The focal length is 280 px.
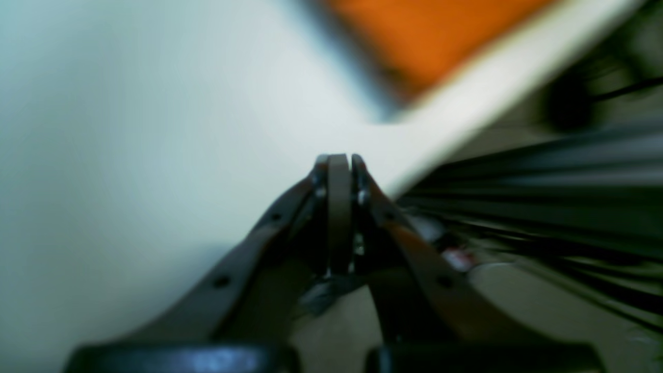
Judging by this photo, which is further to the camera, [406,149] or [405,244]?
[406,149]

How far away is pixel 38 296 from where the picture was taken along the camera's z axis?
0.199 meters

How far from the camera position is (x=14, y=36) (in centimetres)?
20.7

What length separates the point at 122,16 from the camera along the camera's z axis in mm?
208

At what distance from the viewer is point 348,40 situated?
0.209 m

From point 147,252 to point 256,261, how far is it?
0.177 m

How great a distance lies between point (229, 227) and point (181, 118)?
8.6 cm

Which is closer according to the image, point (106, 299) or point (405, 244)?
point (405, 244)

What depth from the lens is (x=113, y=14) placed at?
20.8cm

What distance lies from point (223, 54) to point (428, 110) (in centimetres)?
15.7

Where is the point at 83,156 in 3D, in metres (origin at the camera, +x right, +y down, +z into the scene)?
(-0.178, -0.021, 0.204)

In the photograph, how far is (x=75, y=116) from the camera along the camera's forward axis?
0.672 feet

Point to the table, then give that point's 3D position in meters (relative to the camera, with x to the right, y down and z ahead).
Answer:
[128,129], at (-0.147, -0.041, 0.206)

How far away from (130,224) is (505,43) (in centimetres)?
30.7

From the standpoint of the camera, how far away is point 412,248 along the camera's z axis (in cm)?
7.2

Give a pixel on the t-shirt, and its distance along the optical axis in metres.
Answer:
(430, 41), 0.211 metres

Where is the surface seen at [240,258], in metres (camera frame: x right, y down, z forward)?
(-0.022, 0.018, 0.070)

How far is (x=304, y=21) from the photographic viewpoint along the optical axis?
0.686 ft
